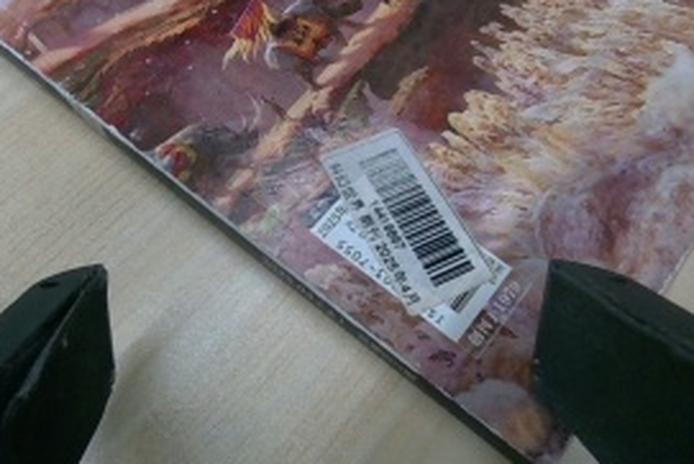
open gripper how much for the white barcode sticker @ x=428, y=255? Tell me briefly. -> That'd be about 0.8 in.
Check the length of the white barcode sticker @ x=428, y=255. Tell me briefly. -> Around 1.5 in, longest side.
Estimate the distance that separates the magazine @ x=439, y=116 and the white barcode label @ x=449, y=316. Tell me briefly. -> roughly 1.9 in
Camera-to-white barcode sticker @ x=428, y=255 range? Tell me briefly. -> The white barcode sticker @ x=428, y=255 sits about 4.4 in away.
